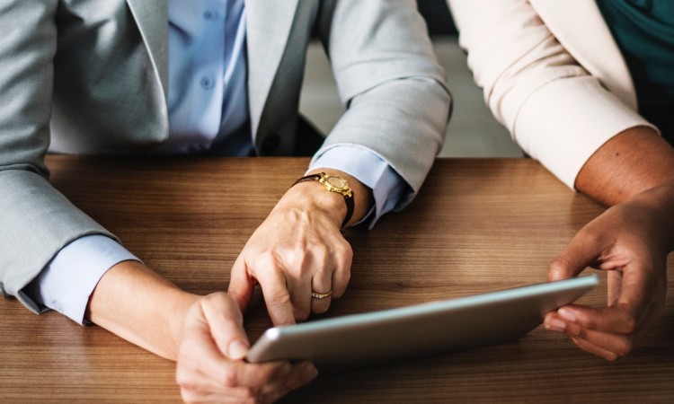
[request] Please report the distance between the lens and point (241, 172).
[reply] 97.2cm
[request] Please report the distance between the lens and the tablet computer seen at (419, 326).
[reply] 66.6cm
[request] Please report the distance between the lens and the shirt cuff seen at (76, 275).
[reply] 78.6cm
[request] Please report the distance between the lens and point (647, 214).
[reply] 84.1cm
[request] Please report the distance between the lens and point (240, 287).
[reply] 78.9cm
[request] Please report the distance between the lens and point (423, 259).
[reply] 85.7cm
